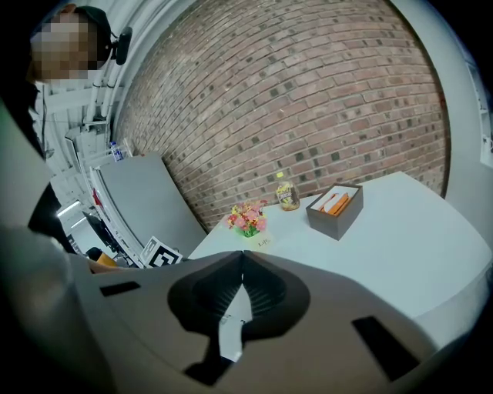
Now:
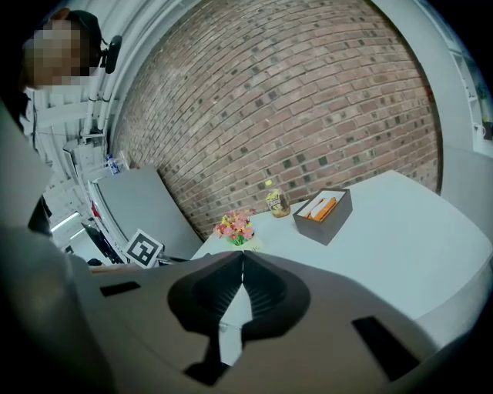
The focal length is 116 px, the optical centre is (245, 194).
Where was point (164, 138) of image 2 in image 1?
[170, 125]
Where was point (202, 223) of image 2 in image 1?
[207, 214]
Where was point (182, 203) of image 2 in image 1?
[187, 193]
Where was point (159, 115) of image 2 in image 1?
[167, 101]
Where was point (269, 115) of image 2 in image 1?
[284, 105]
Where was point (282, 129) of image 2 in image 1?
[296, 121]
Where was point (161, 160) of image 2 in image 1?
[166, 148]
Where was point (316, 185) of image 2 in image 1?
[326, 181]
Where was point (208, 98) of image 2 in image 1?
[220, 85]
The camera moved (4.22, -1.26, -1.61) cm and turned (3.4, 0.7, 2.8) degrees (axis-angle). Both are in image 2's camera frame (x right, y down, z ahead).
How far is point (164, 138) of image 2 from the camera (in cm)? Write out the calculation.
In image 1: (170, 125)
Lens distortion: too large to triangulate
Depth ≈ 79.3 cm
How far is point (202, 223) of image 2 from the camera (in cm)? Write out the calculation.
In image 1: (207, 214)
Lens distortion: small
Without the rotation = (207, 214) rotated by (-3.4, -0.7, -2.8) degrees = (206, 223)
Parallax in x = 206 − 202 = 4 px, too small to triangulate
Depth ≈ 104.1 cm
